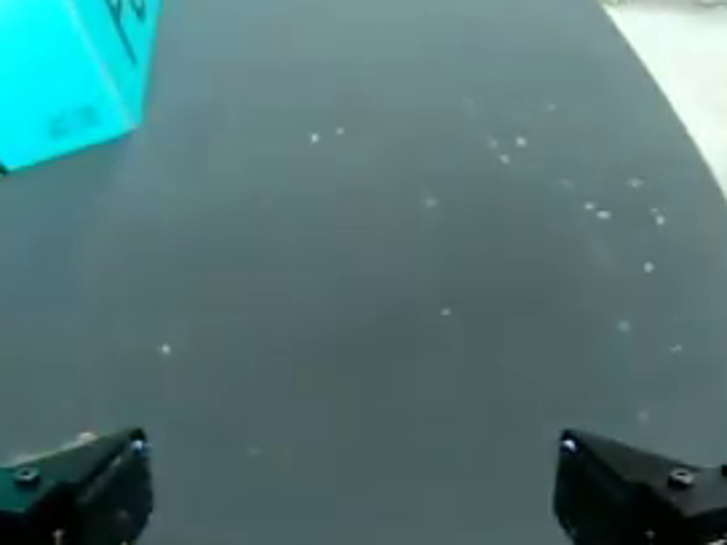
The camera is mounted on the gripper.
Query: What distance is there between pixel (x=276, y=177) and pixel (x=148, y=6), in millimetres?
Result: That's roughly 257mm.
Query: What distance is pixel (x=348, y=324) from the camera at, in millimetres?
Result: Estimated at 310mm.
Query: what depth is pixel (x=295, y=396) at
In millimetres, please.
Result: Depth: 292mm.
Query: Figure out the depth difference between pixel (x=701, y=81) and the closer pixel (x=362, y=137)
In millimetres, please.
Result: 1029mm more distance.
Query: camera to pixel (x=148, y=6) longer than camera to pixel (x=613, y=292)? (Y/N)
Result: Y
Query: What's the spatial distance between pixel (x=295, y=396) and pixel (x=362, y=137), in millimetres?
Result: Around 185mm.
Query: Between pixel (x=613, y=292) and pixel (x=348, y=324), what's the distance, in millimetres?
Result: Straight line: 152mm.
